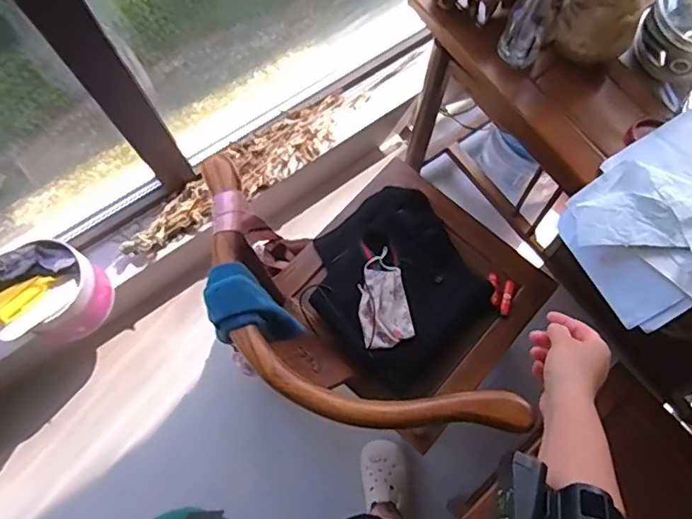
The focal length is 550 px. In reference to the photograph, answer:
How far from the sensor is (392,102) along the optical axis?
1539 mm

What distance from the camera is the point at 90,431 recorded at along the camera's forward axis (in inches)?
57.17

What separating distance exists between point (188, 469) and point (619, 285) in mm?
1129

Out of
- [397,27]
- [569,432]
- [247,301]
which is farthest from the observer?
[397,27]

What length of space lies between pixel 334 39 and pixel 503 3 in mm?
794

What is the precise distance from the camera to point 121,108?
123.9cm

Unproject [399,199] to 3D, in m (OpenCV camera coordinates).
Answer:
(0.111, -0.124, 1.120)

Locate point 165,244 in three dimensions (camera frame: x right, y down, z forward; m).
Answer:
(-0.444, -0.038, 1.416)

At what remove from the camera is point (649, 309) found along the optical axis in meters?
0.795

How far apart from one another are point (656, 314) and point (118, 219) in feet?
4.066

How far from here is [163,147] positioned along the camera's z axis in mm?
1360

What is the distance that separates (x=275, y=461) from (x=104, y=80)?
0.959 m

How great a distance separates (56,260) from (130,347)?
1.114ft

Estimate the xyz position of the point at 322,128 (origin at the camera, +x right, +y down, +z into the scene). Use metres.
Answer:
(-0.060, -0.354, 1.501)

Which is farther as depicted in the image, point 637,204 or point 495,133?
point 495,133

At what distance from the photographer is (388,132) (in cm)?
162.1

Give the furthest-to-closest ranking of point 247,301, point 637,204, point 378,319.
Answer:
point 378,319 > point 637,204 > point 247,301

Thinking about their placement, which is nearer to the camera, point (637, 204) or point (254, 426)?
point (637, 204)

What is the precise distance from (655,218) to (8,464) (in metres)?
1.544

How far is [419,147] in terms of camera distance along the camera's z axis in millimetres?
1385

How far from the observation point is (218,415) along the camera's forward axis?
1.463m

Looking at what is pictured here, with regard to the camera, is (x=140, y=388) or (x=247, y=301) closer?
(x=247, y=301)

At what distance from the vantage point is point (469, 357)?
1049 mm
